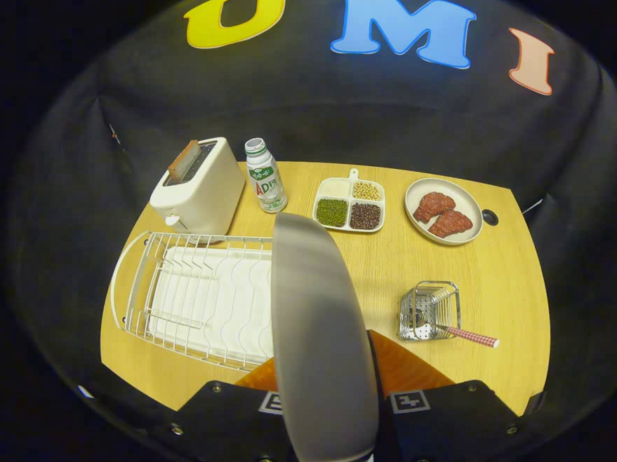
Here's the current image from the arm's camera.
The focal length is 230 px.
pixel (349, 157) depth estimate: 0.662 meters
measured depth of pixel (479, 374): 0.257 meters
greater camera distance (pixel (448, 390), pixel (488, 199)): pixel (488, 199)
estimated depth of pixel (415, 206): 0.492 meters
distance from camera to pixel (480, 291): 0.360 meters
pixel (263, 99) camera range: 0.506 meters
